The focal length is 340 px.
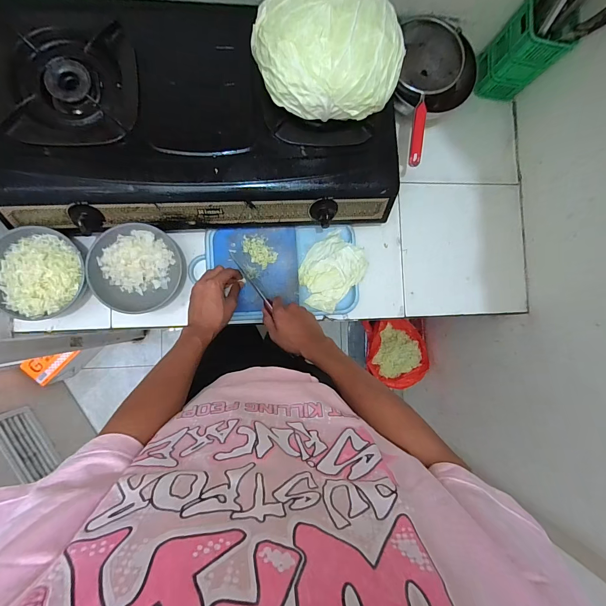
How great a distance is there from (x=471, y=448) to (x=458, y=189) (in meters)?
0.746

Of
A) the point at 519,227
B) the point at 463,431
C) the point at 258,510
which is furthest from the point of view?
the point at 463,431

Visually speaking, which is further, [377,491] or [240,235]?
[240,235]

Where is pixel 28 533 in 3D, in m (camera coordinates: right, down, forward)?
(-0.197, 0.165, 0.242)

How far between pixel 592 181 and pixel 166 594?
2.929 feet

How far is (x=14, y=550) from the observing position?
0.229 metres

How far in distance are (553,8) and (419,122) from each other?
278mm

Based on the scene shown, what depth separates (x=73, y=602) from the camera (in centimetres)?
18.6

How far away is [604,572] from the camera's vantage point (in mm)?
617

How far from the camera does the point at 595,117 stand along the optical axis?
656mm

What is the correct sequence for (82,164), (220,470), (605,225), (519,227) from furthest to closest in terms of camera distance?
(519,227), (605,225), (82,164), (220,470)

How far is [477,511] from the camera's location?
0.983 ft

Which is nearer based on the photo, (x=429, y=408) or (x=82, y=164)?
(x=82, y=164)

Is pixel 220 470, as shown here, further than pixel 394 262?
No

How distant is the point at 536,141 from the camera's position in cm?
77.1

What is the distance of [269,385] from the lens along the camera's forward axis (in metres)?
0.447

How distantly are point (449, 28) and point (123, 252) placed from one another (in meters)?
0.785

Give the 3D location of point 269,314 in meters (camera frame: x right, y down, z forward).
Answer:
(-0.062, 0.021, 0.628)

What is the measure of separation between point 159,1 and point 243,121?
28.2 centimetres

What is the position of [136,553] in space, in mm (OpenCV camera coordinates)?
(-106, 159, 214)

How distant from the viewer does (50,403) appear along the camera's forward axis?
1299 mm

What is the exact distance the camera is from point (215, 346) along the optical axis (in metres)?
0.952

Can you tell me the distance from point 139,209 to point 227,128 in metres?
0.212
